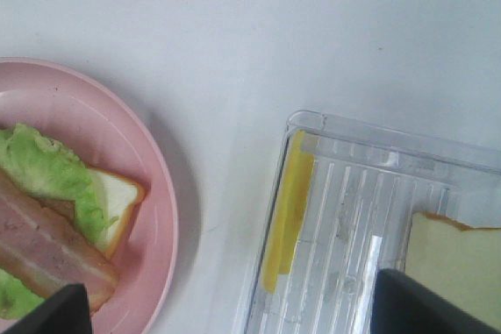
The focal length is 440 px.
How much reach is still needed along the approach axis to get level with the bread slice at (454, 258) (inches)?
4.4 in or so.
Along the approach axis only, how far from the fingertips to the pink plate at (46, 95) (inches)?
7.4 in in the pointing direction.
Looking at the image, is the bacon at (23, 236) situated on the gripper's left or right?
It's left for the bacon at (23, 236).
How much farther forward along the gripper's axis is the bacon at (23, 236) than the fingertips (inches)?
5.4 in ahead.
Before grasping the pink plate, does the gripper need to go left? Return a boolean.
True
